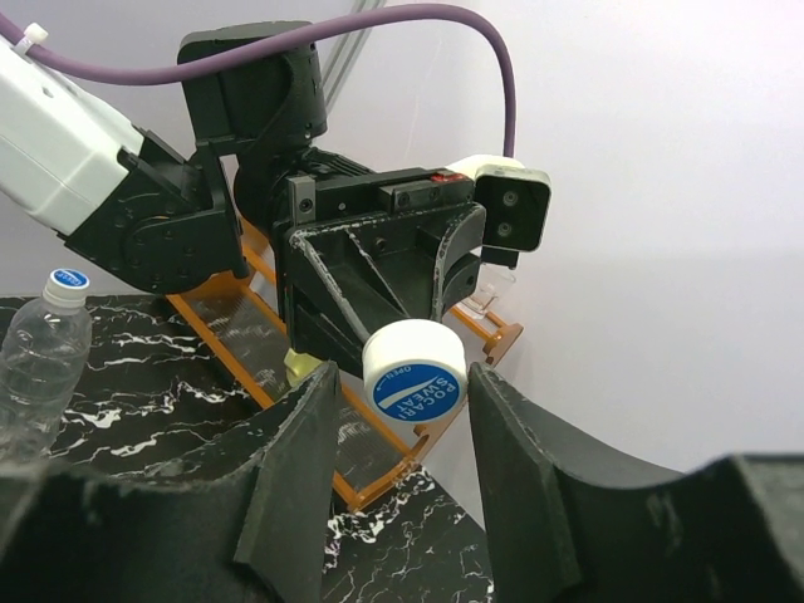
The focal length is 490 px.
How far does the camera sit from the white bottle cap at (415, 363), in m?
0.128 m.
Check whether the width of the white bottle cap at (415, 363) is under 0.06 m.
Yep
